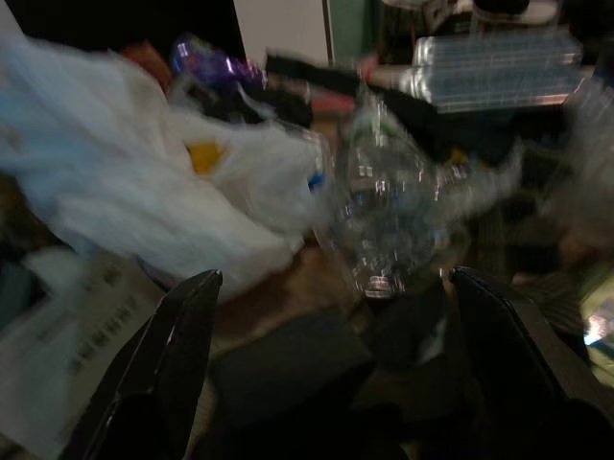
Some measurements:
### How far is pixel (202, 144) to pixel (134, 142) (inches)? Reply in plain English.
It's about 1.4 inches.

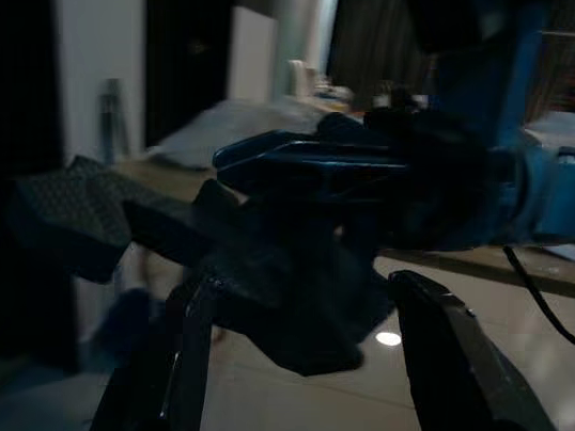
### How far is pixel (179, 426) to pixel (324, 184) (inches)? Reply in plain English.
It's about 3.6 inches.

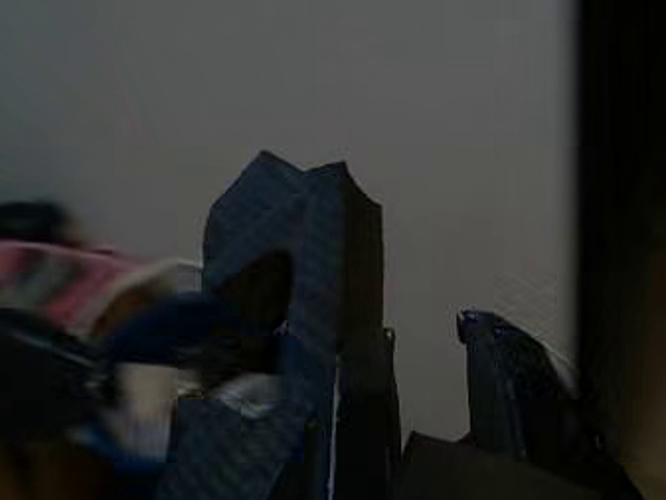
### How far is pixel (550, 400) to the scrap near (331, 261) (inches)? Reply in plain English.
It's about 1.5 inches.

